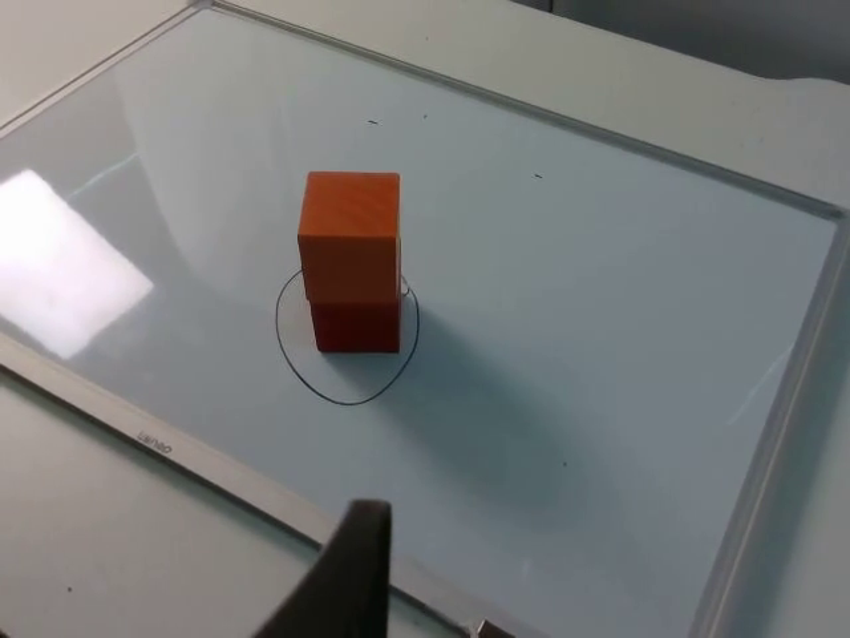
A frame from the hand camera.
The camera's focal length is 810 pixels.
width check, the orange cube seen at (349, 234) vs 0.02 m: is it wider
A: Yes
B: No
A: Yes
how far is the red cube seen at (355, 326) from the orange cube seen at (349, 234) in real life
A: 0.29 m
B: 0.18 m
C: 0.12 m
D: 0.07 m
D: 0.07 m
